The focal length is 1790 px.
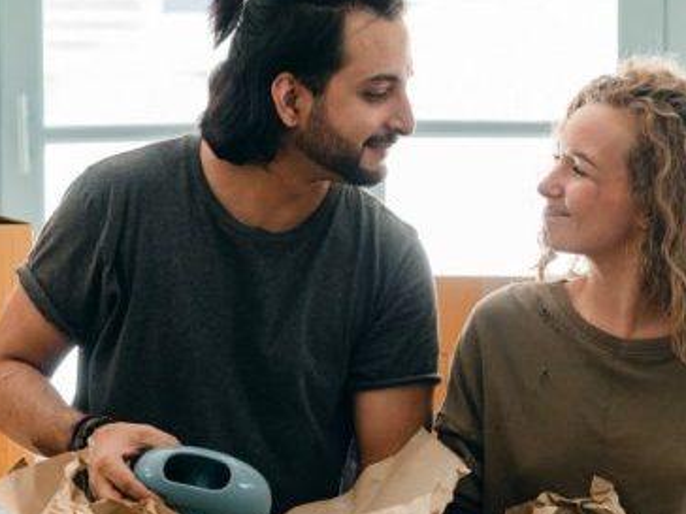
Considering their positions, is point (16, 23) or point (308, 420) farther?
point (16, 23)

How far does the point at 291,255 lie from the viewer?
6.15ft

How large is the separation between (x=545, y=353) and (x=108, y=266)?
1.58 ft

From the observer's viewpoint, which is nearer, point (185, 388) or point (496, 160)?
point (185, 388)

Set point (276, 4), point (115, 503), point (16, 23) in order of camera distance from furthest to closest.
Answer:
1. point (16, 23)
2. point (276, 4)
3. point (115, 503)

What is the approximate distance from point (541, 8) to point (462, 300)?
1158 millimetres

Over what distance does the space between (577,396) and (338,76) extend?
16.9 inches

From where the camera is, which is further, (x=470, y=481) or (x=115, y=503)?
(x=470, y=481)

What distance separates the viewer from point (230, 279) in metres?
1.86

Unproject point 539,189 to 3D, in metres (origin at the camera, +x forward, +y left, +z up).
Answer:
(1.92, -0.21, 0.07)

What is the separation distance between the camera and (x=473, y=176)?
137 inches

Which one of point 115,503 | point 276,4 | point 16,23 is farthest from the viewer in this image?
point 16,23

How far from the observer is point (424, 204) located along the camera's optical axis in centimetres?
346

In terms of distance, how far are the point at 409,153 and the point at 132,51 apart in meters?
0.57

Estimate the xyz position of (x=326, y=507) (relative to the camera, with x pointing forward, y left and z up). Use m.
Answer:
(1.80, 0.02, -0.25)

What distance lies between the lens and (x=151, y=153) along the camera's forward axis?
1929 mm

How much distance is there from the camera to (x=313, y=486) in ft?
6.14

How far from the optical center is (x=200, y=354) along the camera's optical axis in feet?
6.04

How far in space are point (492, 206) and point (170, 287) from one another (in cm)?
168

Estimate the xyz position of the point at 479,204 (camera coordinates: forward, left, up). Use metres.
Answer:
(3.46, -0.26, 0.10)

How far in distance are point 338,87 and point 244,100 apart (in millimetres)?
105

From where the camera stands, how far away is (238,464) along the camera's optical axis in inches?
65.0

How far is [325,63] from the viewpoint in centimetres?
184
